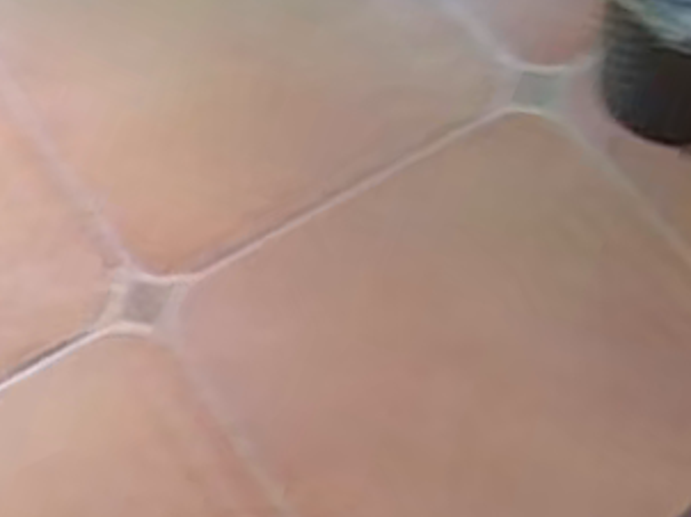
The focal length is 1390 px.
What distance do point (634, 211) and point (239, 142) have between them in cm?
60.0

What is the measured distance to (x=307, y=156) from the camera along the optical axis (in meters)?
2.094

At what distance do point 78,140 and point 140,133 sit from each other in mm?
90

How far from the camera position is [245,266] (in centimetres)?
180.8

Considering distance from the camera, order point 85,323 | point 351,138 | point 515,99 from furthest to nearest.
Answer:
point 351,138
point 515,99
point 85,323

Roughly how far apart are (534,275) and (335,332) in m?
0.277

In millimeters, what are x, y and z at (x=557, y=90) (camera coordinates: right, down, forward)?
(291, -231, 1899)

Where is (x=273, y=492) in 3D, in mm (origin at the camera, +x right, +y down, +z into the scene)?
(-85, 276, 1650)

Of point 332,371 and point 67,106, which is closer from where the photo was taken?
point 332,371

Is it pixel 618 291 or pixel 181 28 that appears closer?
pixel 618 291

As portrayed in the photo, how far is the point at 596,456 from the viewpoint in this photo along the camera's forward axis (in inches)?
66.99

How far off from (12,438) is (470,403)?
21.82 inches

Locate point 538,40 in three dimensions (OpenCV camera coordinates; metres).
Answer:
(0.289, -0.327, 2.063)

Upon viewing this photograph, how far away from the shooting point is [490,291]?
1821 millimetres

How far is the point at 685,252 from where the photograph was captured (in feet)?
5.979

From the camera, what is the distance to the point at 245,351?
175.1 centimetres

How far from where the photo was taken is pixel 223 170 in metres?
2.052

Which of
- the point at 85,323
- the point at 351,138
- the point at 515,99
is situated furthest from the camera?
the point at 351,138

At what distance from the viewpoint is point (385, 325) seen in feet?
5.889

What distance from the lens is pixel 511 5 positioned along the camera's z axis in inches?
80.50

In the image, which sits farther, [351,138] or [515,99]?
[351,138]

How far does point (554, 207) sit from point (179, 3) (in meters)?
0.669

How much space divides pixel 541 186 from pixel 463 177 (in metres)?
0.106
